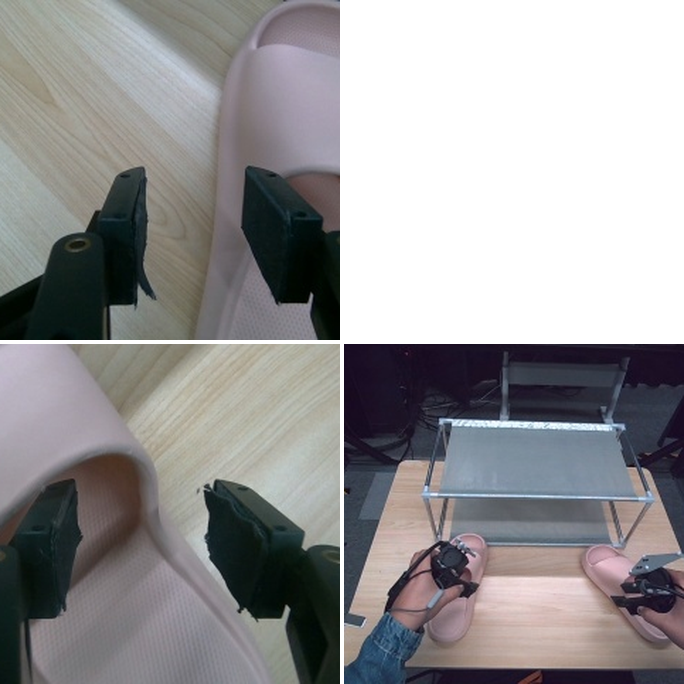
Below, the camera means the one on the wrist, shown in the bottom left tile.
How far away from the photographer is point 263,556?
8.1cm

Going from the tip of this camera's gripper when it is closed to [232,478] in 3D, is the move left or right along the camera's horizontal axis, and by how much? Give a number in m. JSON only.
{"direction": "right", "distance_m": 0.040}

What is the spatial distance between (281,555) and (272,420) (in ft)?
0.391

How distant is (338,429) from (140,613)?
0.486 ft

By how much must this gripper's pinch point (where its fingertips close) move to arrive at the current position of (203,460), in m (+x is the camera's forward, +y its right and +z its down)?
(0.056, 0.024, -0.035)

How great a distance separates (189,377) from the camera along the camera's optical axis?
171mm

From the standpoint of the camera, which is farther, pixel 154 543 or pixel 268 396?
pixel 268 396

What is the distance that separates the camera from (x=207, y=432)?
0.560 ft

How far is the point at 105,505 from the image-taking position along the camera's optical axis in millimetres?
153

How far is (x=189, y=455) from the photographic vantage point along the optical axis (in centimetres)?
16.7

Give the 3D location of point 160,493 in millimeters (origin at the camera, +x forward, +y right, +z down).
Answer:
(162, -5, -11)

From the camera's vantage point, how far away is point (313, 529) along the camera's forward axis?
17.8cm

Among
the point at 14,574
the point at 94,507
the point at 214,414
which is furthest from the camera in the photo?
the point at 214,414

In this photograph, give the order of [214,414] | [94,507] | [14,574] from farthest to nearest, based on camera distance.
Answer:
1. [214,414]
2. [94,507]
3. [14,574]

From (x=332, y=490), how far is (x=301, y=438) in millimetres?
33

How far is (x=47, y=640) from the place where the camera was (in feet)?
0.442

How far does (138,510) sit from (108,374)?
2.99 inches

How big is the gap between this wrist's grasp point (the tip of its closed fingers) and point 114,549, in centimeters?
4.7

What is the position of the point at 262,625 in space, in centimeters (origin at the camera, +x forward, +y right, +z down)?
(16.7, 4.7, 5.7)

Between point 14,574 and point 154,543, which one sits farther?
point 154,543

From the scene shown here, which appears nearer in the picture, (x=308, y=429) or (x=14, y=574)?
(x=14, y=574)

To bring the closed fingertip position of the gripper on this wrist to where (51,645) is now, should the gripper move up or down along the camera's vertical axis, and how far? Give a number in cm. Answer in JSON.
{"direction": "down", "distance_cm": 5.4}

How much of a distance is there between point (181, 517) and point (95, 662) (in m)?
0.082

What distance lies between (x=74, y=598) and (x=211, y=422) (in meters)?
0.117

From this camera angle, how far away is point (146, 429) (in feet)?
0.538

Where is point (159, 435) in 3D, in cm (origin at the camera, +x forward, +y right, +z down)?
(16.5, -0.6, -4.2)

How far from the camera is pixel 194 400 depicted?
0.171m
